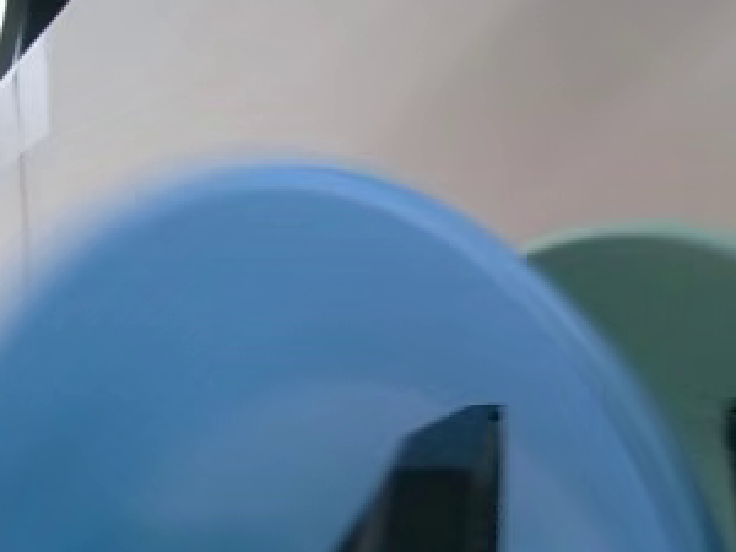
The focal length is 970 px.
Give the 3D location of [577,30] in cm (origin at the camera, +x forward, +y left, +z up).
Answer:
(30.3, -6.6, 7.7)

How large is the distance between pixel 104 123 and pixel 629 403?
17.99 inches

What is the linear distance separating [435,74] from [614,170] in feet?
0.32

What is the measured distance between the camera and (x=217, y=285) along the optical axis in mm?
128

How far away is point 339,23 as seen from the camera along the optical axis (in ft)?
1.31

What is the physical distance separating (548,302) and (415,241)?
1.8 cm

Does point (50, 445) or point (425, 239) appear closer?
point (425, 239)

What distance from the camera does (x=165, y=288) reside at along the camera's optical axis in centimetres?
13.0

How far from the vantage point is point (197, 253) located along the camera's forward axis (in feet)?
0.41

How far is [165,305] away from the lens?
13.2 centimetres

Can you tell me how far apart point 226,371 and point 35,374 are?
0.99 inches

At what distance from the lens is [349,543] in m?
0.07

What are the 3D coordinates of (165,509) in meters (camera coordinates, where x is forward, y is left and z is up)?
(0.145, 0.029, -0.034)

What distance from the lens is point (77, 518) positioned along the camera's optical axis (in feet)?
0.47

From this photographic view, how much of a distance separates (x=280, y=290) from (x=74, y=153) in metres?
0.42

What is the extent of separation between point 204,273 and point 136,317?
0.01 metres

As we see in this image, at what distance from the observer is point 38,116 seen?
0.57m

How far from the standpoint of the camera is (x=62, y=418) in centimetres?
14.0

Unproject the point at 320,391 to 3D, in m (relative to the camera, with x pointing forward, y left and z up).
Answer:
(0.136, 0.006, -0.016)
